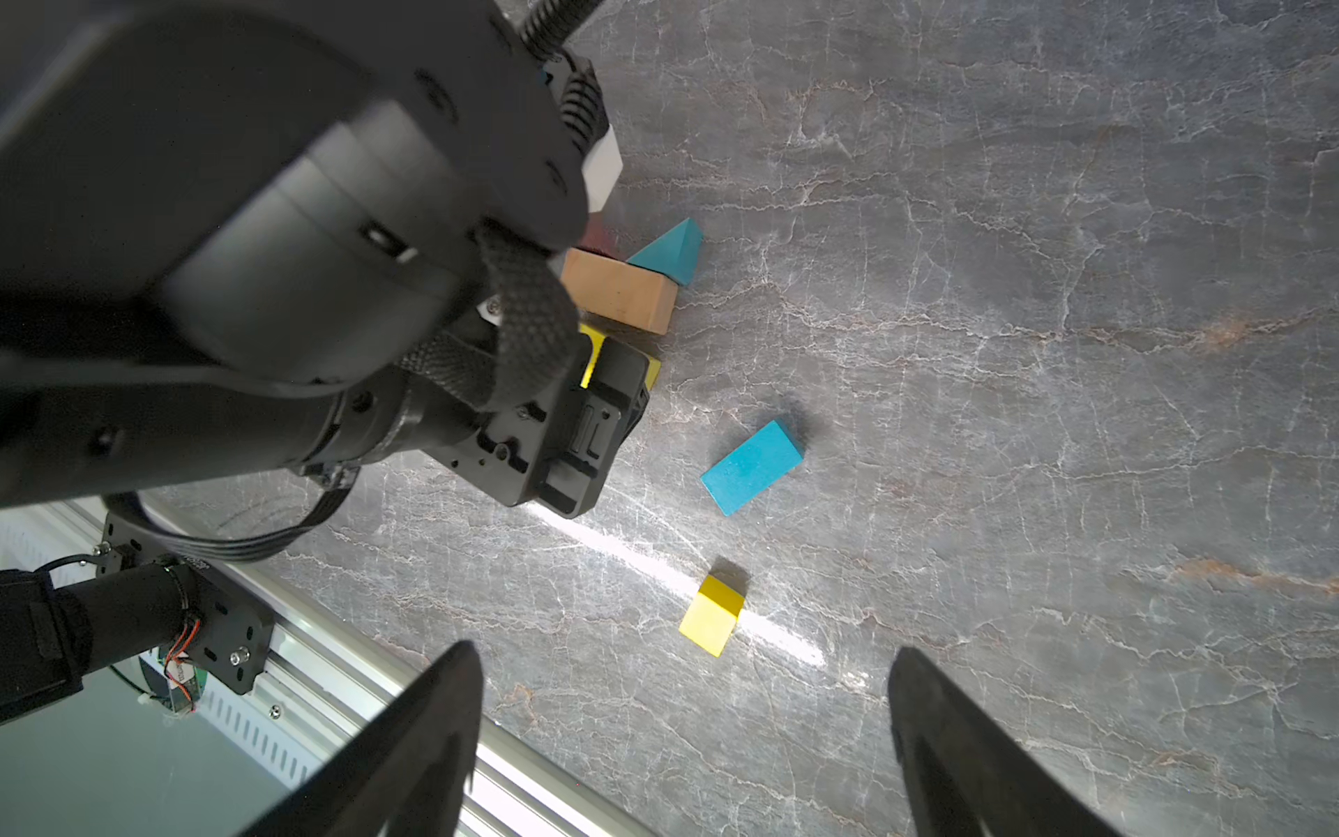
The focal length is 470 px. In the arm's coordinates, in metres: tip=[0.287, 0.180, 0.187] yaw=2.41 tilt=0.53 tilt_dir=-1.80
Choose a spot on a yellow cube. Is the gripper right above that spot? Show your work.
Yellow cube: pixel (708, 623)
Spot straight below the gripper: (766, 501)
Gap right in the picture ≈ -0.027 m
Gap up in the picture ≈ -0.059 m
Picture right, in the arm's axes = (cos(yaw), sin(yaw)) = (cos(2.41), sin(2.41)) = (-0.744, 0.668)
Picture up, in the arm's axes = (-sin(yaw), cos(yaw)) = (-0.668, -0.744)
Move = gap right × picture right + gap up × picture up = -0.027 × (-0.744, 0.668) + (-0.059) × (-0.668, -0.744) = (0.059, 0.026) m
Goal = tip + move = (0.287, 0.180) + (0.059, 0.026) = (0.346, 0.206) m
Distance to move = √(0.059² + 0.026²) = 0.064 m
Lined up (within 0.02 m)? 0.064 ≥ 0.02, so no
